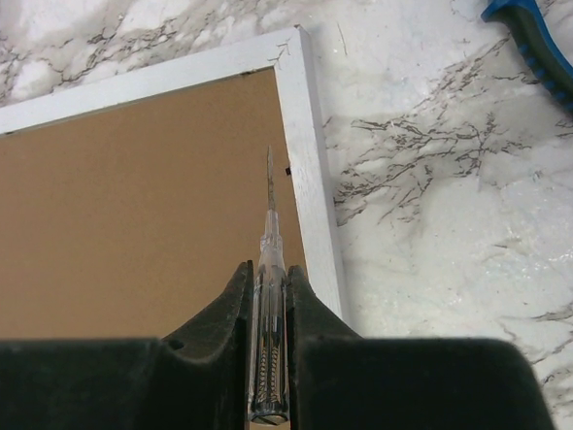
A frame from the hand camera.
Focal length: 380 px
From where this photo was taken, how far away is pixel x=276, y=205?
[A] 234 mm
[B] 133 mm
[A]
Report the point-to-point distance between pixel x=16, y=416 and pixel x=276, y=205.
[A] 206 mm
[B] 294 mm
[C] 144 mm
[A]
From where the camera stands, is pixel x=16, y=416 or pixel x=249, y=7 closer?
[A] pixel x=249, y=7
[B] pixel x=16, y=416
[B]
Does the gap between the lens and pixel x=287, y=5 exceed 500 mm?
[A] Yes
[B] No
[B]
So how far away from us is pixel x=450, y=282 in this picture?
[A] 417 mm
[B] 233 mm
[B]
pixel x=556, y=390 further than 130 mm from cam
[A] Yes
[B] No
[A]
